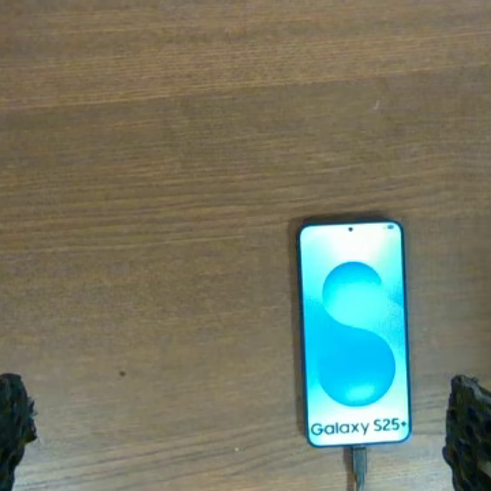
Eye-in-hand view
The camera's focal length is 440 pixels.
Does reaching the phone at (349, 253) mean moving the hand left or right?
Right
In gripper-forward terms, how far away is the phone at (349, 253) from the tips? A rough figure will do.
21 centimetres
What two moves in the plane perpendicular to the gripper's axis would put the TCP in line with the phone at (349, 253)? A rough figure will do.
Right by 7 centimetres, down by 7 centimetres
